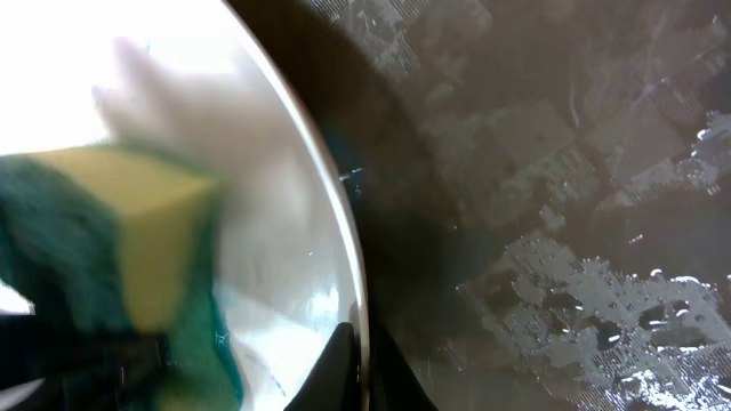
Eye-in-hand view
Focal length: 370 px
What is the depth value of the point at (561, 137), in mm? 72 mm.
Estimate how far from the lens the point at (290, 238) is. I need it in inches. 3.8 in.
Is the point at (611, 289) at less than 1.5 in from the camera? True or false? False.
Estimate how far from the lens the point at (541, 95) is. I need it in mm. 71 mm.
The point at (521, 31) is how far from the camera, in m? 0.069 m.
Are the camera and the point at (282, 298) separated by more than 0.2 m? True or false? False.
